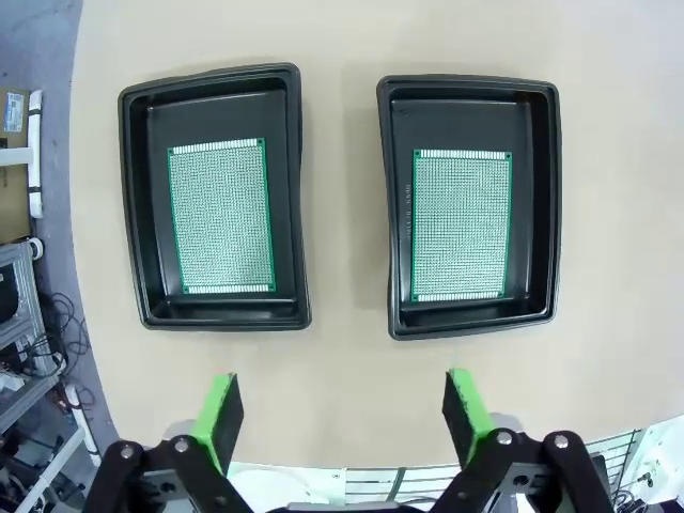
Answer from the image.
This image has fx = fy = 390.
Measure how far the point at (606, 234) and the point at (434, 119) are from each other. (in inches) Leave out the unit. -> 7.6
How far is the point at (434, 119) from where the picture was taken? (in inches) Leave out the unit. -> 10.6
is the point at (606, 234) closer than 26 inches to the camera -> yes
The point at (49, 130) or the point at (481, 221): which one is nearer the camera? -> point at (481, 221)
